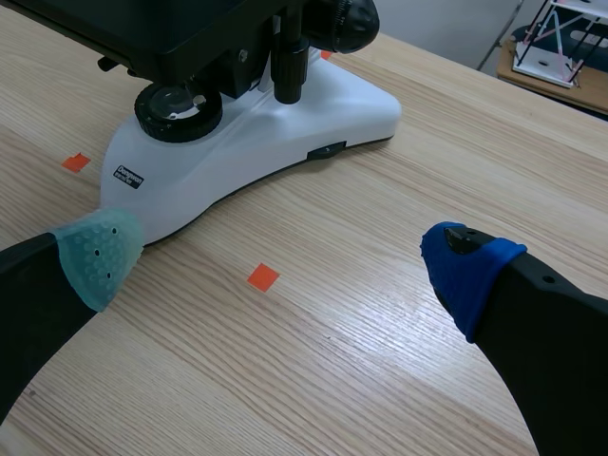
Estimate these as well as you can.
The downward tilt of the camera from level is 57°.
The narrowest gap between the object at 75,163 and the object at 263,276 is 19.5 cm.
